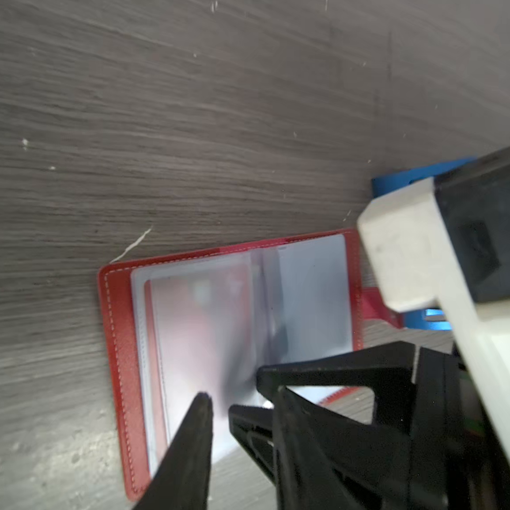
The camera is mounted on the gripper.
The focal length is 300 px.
Answer true or false: the reddish card seen at (200, 328) is to the left of the light blue card seen at (310, 293).
=> true
To widen the gap between the reddish card seen at (200, 328) and the light blue card seen at (310, 293), which way in the picture should the reddish card seen at (200, 328) be slid, right or left?
=> left
